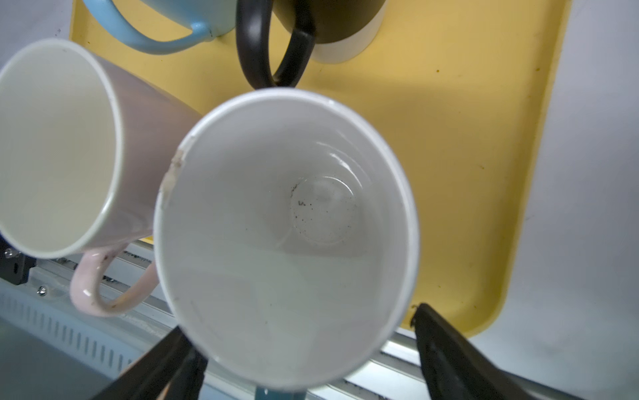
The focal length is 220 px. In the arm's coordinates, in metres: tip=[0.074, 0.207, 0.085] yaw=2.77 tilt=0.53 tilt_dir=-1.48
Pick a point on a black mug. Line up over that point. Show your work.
Black mug: pixel (335, 27)
Where the gripper would land: (308, 316)
Offset right in the image ≈ 0.009 m
Offset up in the image ≈ 0.131 m
Image right, in the arm's axes = (cos(yaw), sin(yaw)) = (cos(2.77), sin(2.77)) = (-0.932, 0.363)
Image up, in the arm's axes = (-sin(yaw), cos(yaw)) = (-0.363, -0.932)
Move = offset right × image right + offset up × image up = 0.009 × (-0.932, 0.363) + 0.131 × (-0.363, -0.932) = (-0.056, -0.119) m
New position = tip + move = (0.074, 0.207) + (-0.056, -0.119) = (0.018, 0.088) m
Distance to move = √((-0.056)² + (-0.119)²) = 0.132 m
Lined up already (within 0.02 m)? 0.132 ≥ 0.02, so no
